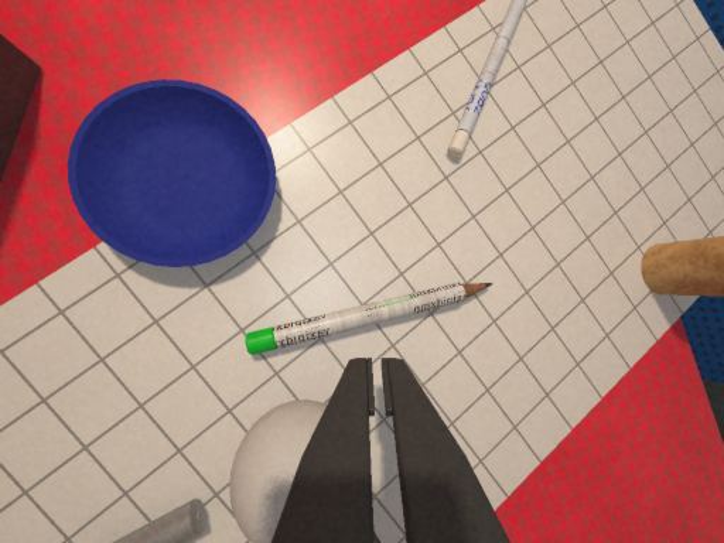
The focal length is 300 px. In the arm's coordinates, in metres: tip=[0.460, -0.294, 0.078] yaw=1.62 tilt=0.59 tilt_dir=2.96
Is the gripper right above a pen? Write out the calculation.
Pen: pixel (359, 317)
Where the gripper would land: (361, 345)
Offset right in the picture ≈ -0.003 m
Offset up in the picture ≈ 0.016 m
Picture right, in the arm's axes = (cos(yaw), sin(yaw)) = (cos(1.62), sin(1.62)) = (-0.049, 0.999)
Picture up, in the arm's axes = (-sin(yaw), cos(yaw)) = (-0.999, -0.049)
Move = offset right × picture right + offset up × picture up = -0.003 × (-0.049, 0.999) + 0.016 × (-0.999, -0.049) = (-0.016, -0.004) m
Target = tip + move = (0.460, -0.294) + (-0.016, -0.004) = (0.444, -0.298) m
Length of the move = √((-0.016)² + (-0.004)²) = 0.016 m
Lined up (within 0.02 m)? 0.016 < 0.02, so yes
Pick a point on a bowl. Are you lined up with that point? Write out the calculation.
Bowl: pixel (171, 173)
Where the gripper would land: (361, 345)
Offset right in the picture ≈ -0.094 m
Offset up in the picture ≈ 0.084 m
Picture right, in the arm's axes = (cos(yaw), sin(yaw)) = (cos(1.62), sin(1.62)) = (-0.049, 0.999)
Picture up, in the arm's axes = (-sin(yaw), cos(yaw)) = (-0.999, -0.049)
Move = offset right × picture right + offset up × picture up = -0.094 × (-0.049, 0.999) + 0.084 × (-0.999, -0.049) = (-0.079, -0.098) m
Target = tip + move = (0.460, -0.294) + (-0.079, -0.098) = (0.381, -0.392) m
Length of the move = √((-0.079)² + (-0.098)²) = 0.126 m
Lined up (within 0.02 m)? 0.126 ≥ 0.02, so no
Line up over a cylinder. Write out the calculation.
Cylinder: pixel (685, 267)
Where the gripper would land: (361, 345)
Offset right in the picture ≈ 0.181 m
Offset up in the picture ≈ 0.044 m
Picture right, in the arm's axes = (cos(yaw), sin(yaw)) = (cos(1.62), sin(1.62)) = (-0.049, 0.999)
Picture up, in the arm's axes = (-sin(yaw), cos(yaw)) = (-0.999, -0.049)
Move = offset right × picture right + offset up × picture up = 0.181 × (-0.049, 0.999) + 0.044 × (-0.999, -0.049) = (-0.053, 0.179) m
Target = tip + move = (0.460, -0.294) + (-0.053, 0.179) = (0.407, -0.115) m
Length of the move = √((-0.053)² + 0.179²) = 0.187 m
Lined up before the move (within 0.02 m)? 0.187 ≥ 0.02, so no
